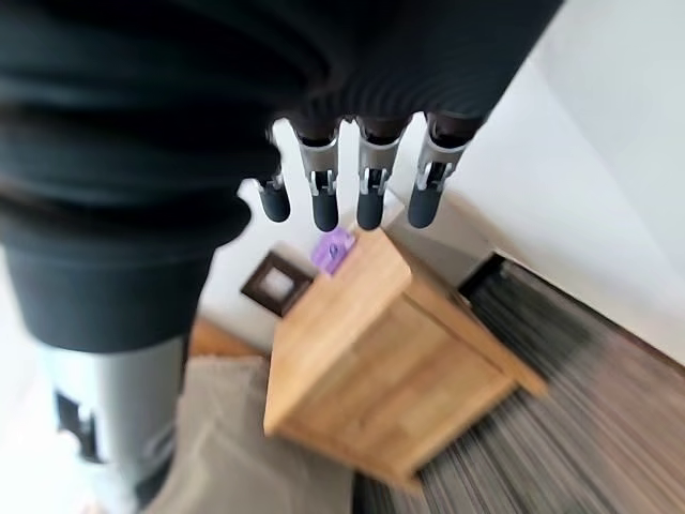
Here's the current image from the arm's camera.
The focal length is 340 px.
how far apart the spot at pixel [660, 389] and the spot at pixel [415, 342]
(Unit: millimeters) Reply in plain English.
=> Close to 373 mm.
The spot at pixel [415, 342] and the spot at pixel [455, 195]: which one is nearer to the camera? Reply in plain English.
=> The spot at pixel [415, 342] is nearer.
How much more depth does the spot at pixel [406, 87] have than the spot at pixel [160, 170] in millimeters? Reply in plain English.
=> By about 22 mm.
